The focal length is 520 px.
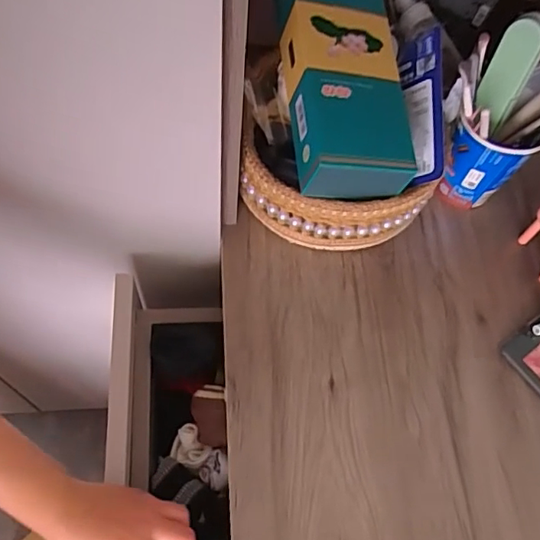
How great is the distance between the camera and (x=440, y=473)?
1.509ft

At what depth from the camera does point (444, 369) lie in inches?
20.11

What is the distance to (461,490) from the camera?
1.490 feet

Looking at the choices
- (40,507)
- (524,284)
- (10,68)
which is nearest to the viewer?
(40,507)

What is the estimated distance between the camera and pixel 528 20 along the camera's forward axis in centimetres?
48.3

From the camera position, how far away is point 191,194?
1.826 ft

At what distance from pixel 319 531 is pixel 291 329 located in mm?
192

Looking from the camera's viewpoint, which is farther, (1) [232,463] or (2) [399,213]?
(2) [399,213]

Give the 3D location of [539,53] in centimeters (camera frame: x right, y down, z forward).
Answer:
(23.8, -18.5, 49.3)

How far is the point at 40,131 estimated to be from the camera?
0.491m

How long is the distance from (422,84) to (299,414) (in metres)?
0.334

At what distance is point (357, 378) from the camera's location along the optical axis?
50.0cm

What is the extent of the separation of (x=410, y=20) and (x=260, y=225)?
0.845ft

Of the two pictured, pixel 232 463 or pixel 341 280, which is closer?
pixel 232 463

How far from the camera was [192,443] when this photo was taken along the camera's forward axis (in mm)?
522

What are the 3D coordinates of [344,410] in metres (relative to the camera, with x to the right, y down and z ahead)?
(0.071, 0.135, 0.482)

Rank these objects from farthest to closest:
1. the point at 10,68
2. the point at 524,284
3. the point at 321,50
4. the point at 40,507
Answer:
the point at 524,284 → the point at 321,50 → the point at 10,68 → the point at 40,507

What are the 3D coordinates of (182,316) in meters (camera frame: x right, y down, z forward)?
(-0.095, 0.053, 0.569)

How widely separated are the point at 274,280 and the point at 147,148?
0.174 m

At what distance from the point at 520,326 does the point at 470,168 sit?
171 mm

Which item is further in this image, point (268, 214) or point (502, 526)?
point (268, 214)

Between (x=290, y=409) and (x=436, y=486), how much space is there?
0.151m

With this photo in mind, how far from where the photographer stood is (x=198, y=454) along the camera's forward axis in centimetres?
51.7
